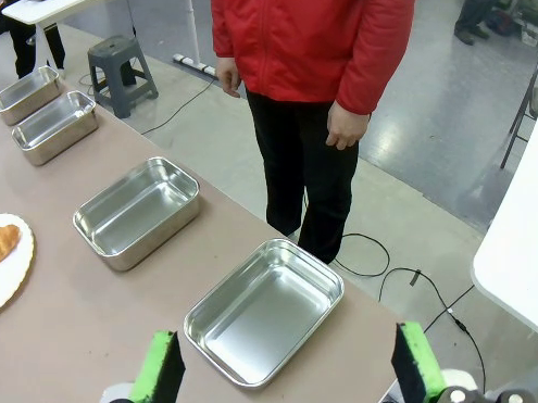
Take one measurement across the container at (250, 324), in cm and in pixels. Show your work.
Real size ≈ 18.6 cm
Opposite edges: (214, 364), (311, 256)
Apparent size = √((311 − 214)² + (364 − 256)²) = 145 px
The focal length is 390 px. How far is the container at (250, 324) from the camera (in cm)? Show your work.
Distance from the camera = focal length × real size / apparent size = 390 × 18.6 / 145 = 50.0 cm
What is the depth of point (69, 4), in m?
1.386
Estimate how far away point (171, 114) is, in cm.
227.0
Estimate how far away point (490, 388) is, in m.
1.204
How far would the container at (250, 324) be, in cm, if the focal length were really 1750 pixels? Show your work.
Distance from the camera = focal length × real size / apparent size = 1750 × 18.6 / 145 = 224.5 cm
